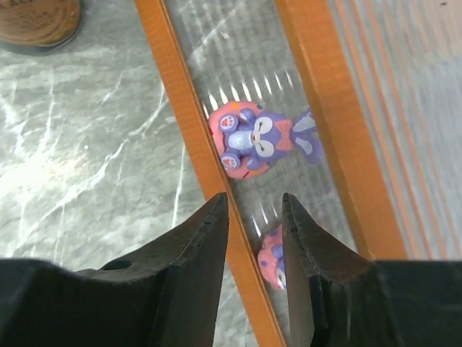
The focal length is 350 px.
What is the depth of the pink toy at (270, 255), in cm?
26.9
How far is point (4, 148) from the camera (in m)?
0.244
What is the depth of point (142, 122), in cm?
27.3
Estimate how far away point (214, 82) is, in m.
0.291
